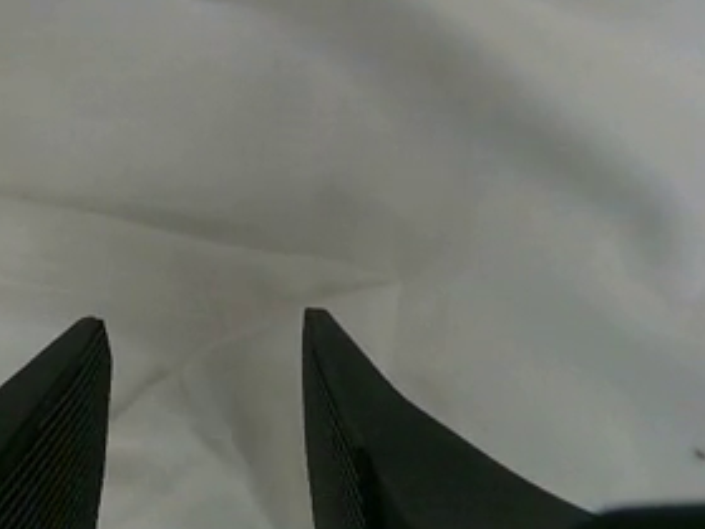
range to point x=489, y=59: 171 millimetres
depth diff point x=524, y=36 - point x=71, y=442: 55 millimetres
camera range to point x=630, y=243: 171 millimetres
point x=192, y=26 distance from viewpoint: 179 millimetres
